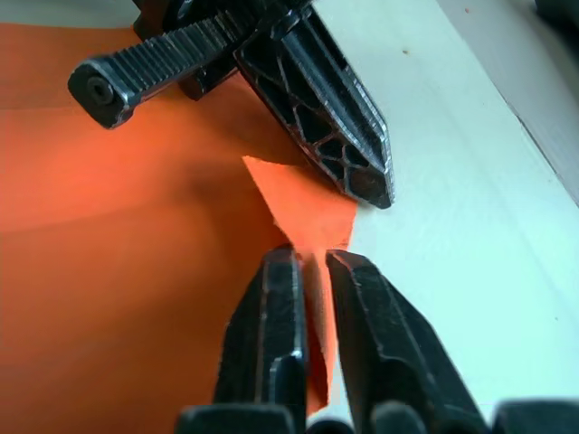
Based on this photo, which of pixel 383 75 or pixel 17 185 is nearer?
pixel 17 185

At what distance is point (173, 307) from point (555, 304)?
159 mm

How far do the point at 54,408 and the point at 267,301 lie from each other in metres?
0.06

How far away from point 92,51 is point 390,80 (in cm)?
13.2

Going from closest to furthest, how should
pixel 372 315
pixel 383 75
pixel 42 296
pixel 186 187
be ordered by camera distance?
1. pixel 372 315
2. pixel 42 296
3. pixel 186 187
4. pixel 383 75

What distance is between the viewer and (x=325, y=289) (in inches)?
4.26

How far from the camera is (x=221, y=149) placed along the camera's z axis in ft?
0.41

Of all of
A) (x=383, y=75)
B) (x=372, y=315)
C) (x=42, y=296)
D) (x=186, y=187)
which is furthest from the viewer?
(x=383, y=75)

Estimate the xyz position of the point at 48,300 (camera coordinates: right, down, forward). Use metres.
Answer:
(-0.063, 0.022, 0.090)

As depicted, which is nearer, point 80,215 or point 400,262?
point 80,215

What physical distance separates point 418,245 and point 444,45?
14.2cm

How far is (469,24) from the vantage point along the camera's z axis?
23.2 centimetres

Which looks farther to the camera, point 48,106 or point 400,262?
point 400,262

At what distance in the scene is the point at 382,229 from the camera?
0.449 feet

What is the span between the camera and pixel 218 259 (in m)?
0.11

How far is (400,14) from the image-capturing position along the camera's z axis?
20.8cm

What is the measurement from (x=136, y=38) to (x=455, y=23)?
200 mm

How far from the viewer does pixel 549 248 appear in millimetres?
167

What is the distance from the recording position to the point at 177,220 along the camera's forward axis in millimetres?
109

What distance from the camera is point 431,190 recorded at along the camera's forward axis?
15.4 cm

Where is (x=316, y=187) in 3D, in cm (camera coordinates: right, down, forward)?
(0.9, -1.0, 12.9)

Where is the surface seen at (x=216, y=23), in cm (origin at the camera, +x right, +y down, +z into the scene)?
(-2.2, -5.9, 10.6)
